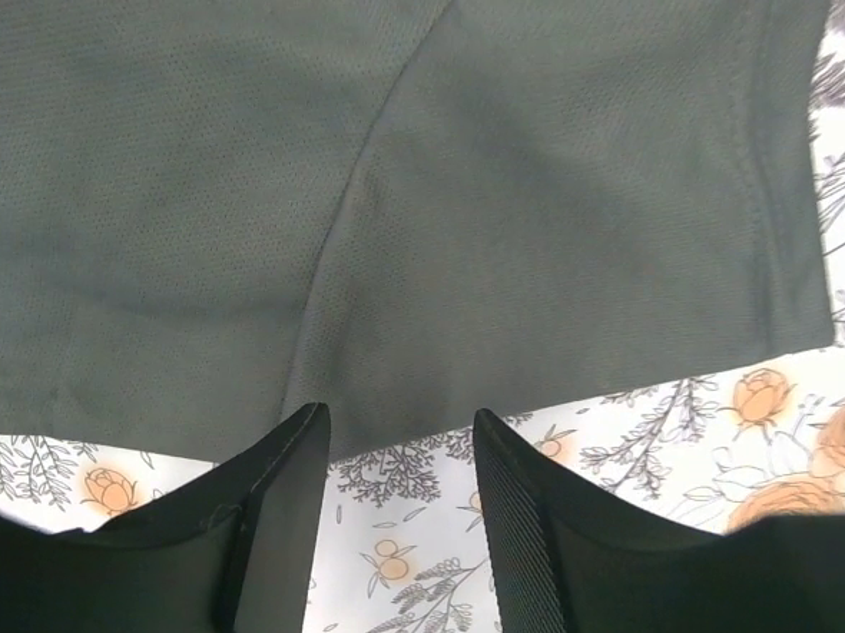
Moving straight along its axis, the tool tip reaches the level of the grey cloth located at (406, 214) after 0.045 meters.
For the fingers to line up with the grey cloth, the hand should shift 0.002 meters to the right.
